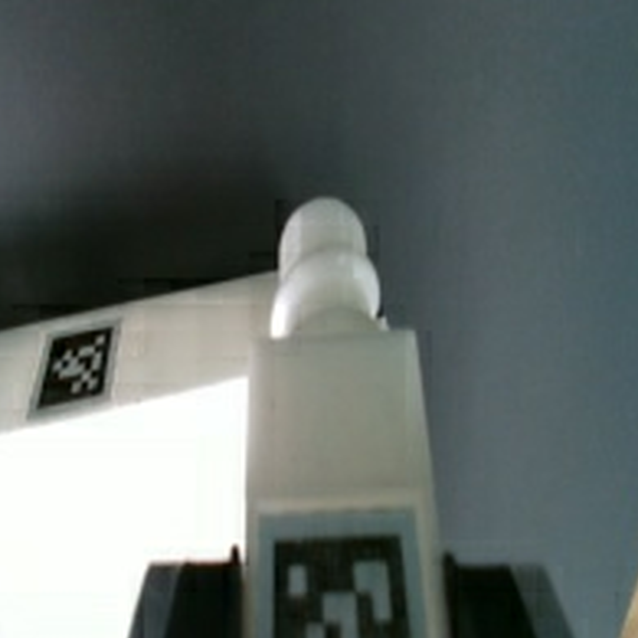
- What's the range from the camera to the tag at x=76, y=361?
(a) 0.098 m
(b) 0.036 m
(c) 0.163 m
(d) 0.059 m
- c
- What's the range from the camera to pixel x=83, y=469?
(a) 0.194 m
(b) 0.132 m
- a
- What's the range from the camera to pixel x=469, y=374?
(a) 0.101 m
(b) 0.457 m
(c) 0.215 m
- c
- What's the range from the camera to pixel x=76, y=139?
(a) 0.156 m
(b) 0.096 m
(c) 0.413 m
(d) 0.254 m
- a
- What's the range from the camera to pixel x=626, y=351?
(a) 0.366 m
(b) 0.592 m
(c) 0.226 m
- c
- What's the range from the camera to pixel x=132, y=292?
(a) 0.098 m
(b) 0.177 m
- b
